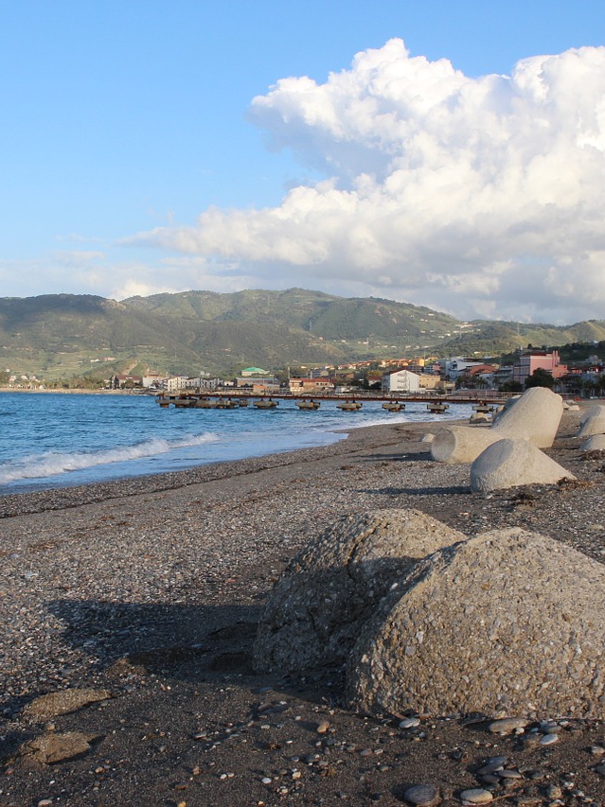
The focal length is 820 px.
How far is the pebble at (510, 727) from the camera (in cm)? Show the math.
Edge pixels: (488, 729), (527, 722)
True size ≈ 21.5 cm
Apparent size = √((527 − 488)² + (729 − 722)²) = 40 px
Distance = focal length × true size ÷ apparent size = 820 × 21.5 ÷ 40 = 440.8 cm
